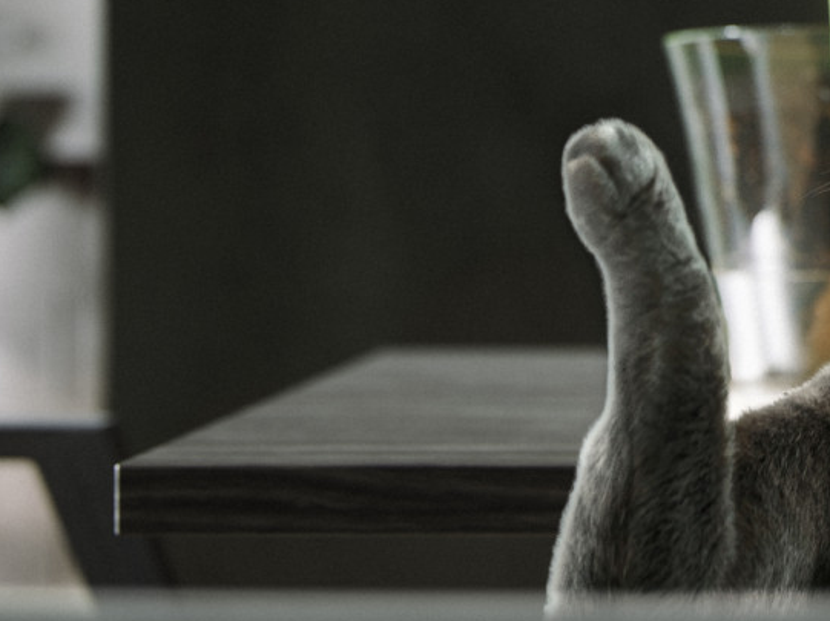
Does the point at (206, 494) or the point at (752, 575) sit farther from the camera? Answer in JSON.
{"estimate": "point at (206, 494)"}
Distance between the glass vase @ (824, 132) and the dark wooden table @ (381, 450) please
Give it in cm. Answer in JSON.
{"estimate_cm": 28.4}
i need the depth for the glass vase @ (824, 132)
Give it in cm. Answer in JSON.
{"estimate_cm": 78.7}
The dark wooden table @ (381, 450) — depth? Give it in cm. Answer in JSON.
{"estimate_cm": 89.7}
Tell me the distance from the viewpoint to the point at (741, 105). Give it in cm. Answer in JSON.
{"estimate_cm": 83.3}
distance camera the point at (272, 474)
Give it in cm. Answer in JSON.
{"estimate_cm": 84.8}
